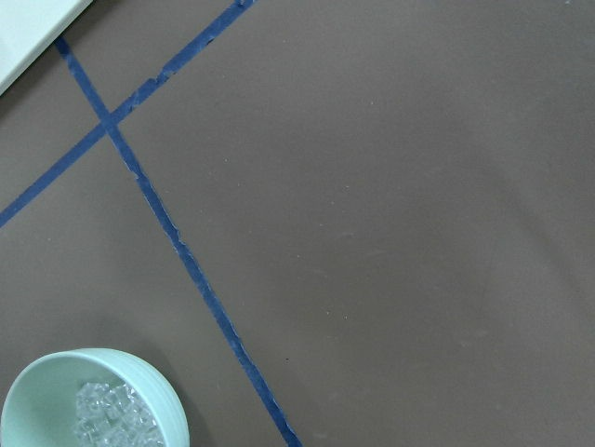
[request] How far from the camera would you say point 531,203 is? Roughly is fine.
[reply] 24 centimeters
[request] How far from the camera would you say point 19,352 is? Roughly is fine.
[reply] 36 centimeters
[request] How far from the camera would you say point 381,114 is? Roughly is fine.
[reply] 26 centimeters
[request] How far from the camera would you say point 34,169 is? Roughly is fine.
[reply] 34 centimeters
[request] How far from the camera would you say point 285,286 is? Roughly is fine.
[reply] 29 centimeters
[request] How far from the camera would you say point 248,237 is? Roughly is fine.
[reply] 29 centimeters
